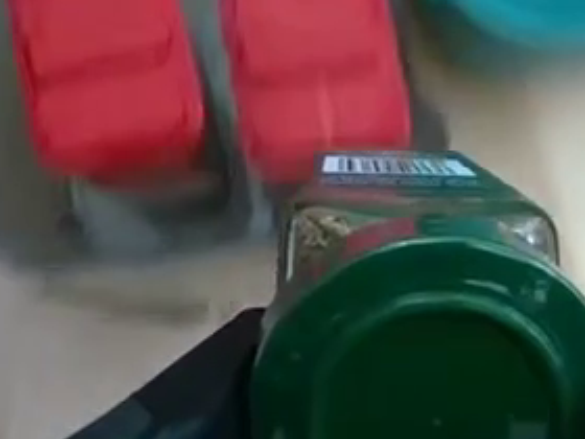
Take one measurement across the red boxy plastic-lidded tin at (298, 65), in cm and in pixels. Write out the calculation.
True span ≈ 4.7 cm
Edge pixels: (233, 78), (395, 46)
Apparent span = √((395 − 233)² + (78 − 46)²) = 165 px
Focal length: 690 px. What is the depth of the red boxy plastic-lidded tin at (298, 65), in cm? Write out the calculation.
Distance = focal length × true span ÷ apparent span = 690 × 4.7 ÷ 165 = 19.7 cm
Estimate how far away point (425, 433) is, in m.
0.082
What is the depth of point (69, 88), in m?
0.190
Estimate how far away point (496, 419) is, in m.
0.082
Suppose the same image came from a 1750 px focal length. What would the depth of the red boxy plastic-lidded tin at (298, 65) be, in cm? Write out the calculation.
Distance = focal length × true span ÷ apparent span = 1750 × 4.7 ÷ 165 = 49.8 cm
